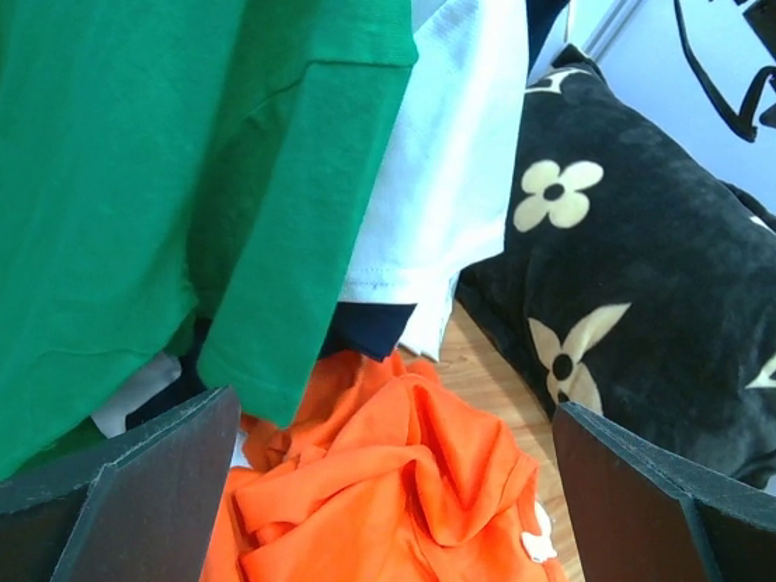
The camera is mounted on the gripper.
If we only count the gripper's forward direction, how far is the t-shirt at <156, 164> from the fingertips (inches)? 4.2 inches
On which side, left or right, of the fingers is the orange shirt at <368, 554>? Left
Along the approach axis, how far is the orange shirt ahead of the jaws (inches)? 0.6 inches
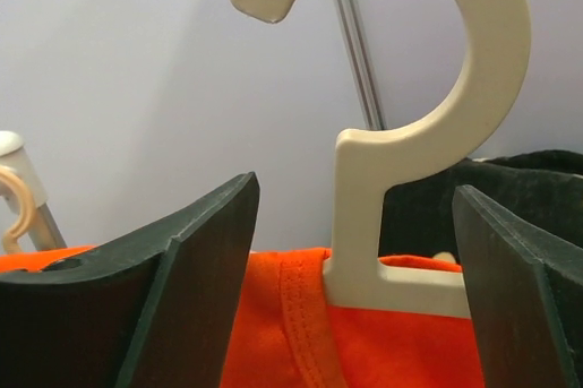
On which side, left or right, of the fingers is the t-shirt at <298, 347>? Left
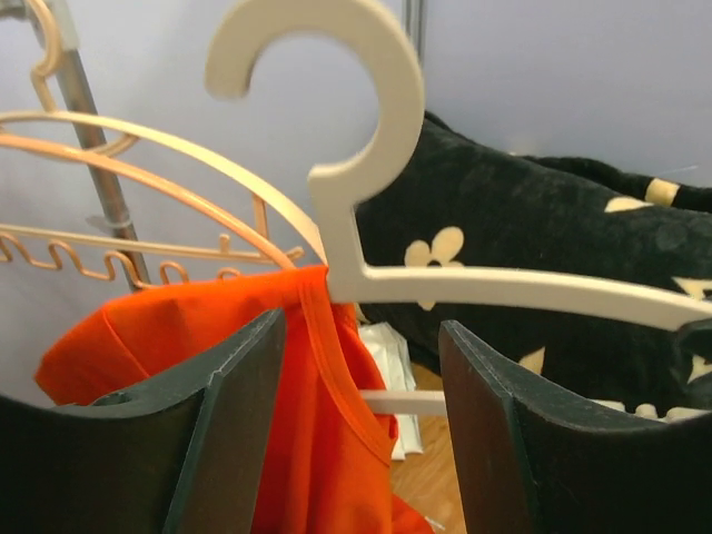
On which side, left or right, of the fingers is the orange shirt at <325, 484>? Left
